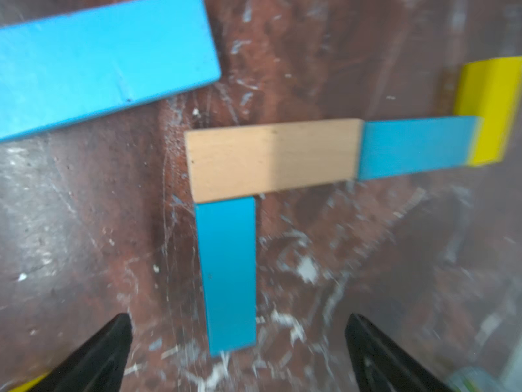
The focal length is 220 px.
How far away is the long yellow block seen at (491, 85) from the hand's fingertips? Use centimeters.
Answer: 19.1 centimeters
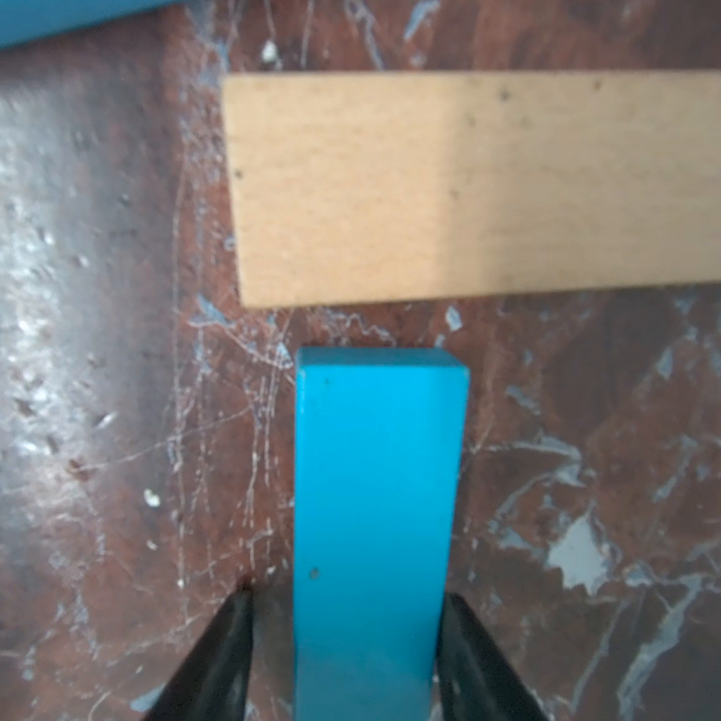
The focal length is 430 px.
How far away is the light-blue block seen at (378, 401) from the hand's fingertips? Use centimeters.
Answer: 5.1 centimeters
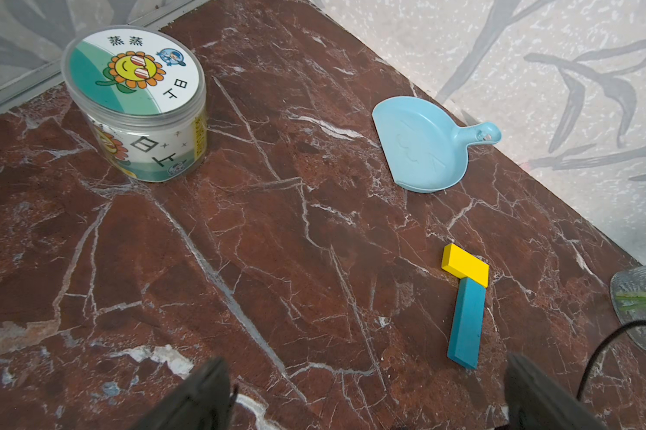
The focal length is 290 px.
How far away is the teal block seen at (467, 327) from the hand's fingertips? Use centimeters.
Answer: 26.8 centimeters
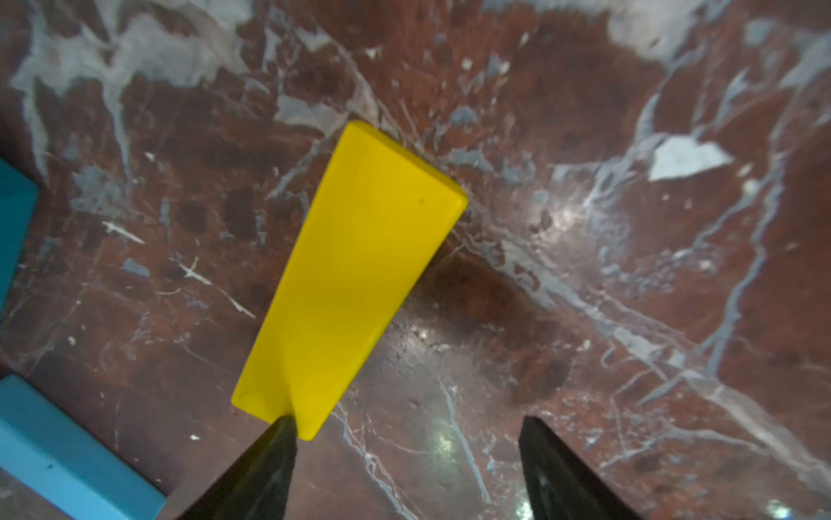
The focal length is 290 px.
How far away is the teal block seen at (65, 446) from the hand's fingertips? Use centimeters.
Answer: 15.3 centimeters
